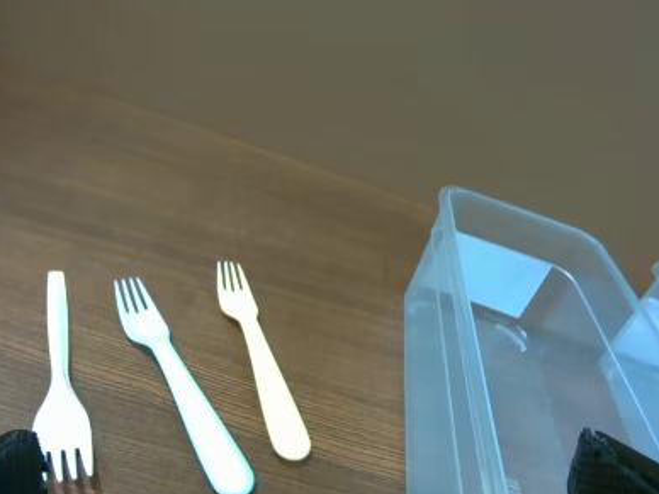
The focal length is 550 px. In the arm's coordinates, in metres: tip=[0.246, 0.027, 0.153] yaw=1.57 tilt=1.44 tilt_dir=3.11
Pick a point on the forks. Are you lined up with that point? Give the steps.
Forks: at (182, 406)
Going straight down, the gripper lands: below the image
Offset right in the image ≈ -0.022 m
Offset up in the image ≈ 0.141 m
Image right, in the arm's axes = (cos(yaw), sin(yaw)) = (cos(1.57), sin(1.57)) = (0.001, 1.000)
Image up, in the arm's axes = (-sin(yaw), cos(yaw)) = (-1.000, 0.001)
Move = offset right · image right + offset up · image up = -0.022 · (0.001, 1.000) + 0.141 · (-1.000, 0.001) = (-0.141, -0.022) m
Target = tip + move = (0.246, 0.027) + (-0.141, -0.022) = (0.105, 0.005) m
Distance to move = √((-0.141)² + (-0.022)²) = 0.143 m
Lined up (within 0.02 m)? 0.143 ≥ 0.02, so no
